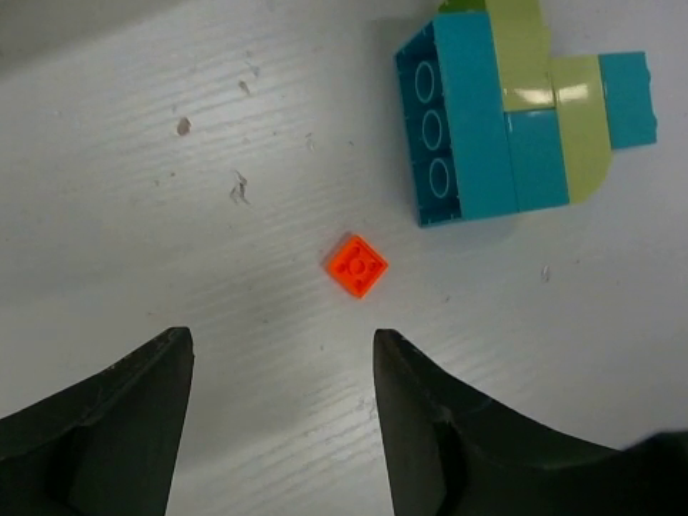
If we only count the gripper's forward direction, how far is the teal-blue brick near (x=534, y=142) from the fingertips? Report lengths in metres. 0.063 m
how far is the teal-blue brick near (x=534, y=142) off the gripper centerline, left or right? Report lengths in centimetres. right by 7.7 cm
